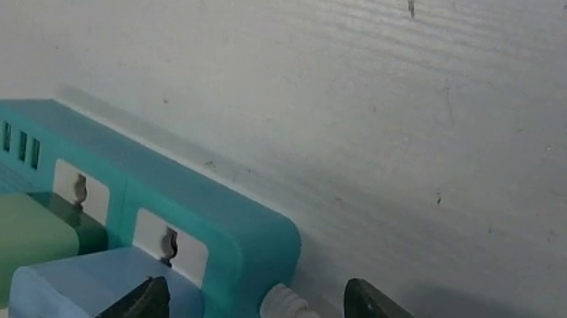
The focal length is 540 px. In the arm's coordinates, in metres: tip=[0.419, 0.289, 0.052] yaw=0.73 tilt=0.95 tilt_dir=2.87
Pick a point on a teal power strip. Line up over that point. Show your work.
Teal power strip: pixel (237, 246)
Going straight down, the gripper lands at: (325, 269)
Gap right in the picture ≈ -0.012 m
Gap up in the picture ≈ 0.011 m
Picture right, in the arm's axes = (cos(yaw), sin(yaw)) = (cos(0.73), sin(0.73)) = (0.745, 0.667)
Picture up, in the arm's axes = (-sin(yaw), cos(yaw)) = (-0.667, 0.745)
Move = gap right * picture right + gap up * picture up = -0.012 * (0.745, 0.667) + 0.011 * (-0.667, 0.745) = (-0.016, 0.000) m
New position = tip + move = (0.419, 0.289) + (-0.016, 0.000) = (0.403, 0.289) m
Length of the move = sqrt((-0.016)^2 + 0.000^2) = 0.016 m
Lined up already (within 0.02 m)? 0.016 < 0.02, so yes
